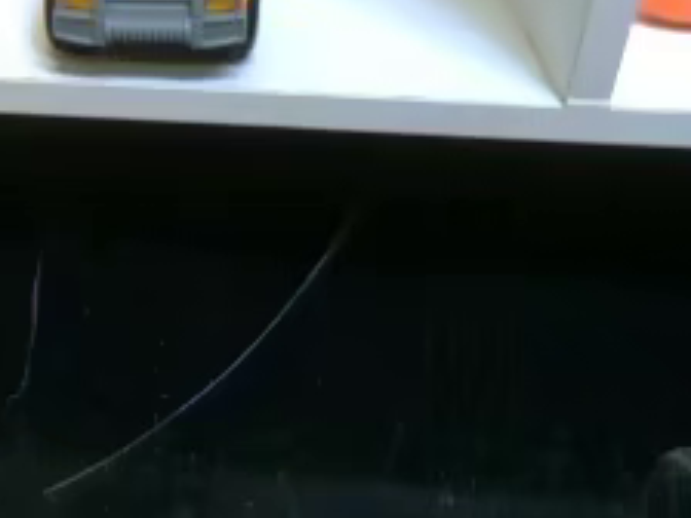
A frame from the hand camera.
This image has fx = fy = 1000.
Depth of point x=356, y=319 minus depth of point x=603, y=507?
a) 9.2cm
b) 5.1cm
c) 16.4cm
b
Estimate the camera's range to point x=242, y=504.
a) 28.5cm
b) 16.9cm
a
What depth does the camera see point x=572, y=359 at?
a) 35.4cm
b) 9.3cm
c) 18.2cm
a
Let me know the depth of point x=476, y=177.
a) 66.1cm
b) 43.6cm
b
